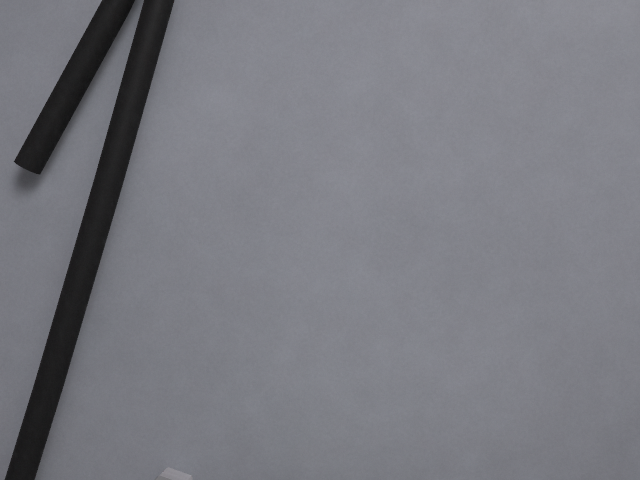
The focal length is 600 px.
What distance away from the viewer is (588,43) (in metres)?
0.122

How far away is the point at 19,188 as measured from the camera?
0.447 feet

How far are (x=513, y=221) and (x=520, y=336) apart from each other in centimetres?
2.3

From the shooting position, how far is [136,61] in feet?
0.417

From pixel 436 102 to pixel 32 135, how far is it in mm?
86

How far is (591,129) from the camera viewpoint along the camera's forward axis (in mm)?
122

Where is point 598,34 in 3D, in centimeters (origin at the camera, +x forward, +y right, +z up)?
(12.2, 5.6, 4.1)

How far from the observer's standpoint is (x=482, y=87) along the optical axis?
12.4cm

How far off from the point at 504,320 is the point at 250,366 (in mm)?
54

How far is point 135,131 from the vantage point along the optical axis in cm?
13.0

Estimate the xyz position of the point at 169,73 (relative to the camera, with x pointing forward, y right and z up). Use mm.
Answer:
(132, -33, 36)

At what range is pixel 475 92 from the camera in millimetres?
125

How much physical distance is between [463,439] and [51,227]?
0.329ft

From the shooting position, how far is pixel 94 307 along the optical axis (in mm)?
134

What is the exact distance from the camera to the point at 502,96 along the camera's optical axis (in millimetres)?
124

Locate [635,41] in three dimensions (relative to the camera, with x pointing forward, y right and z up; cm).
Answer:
(12.1, 6.3, 4.0)

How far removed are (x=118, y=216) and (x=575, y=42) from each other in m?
0.103

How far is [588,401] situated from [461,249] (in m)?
0.039
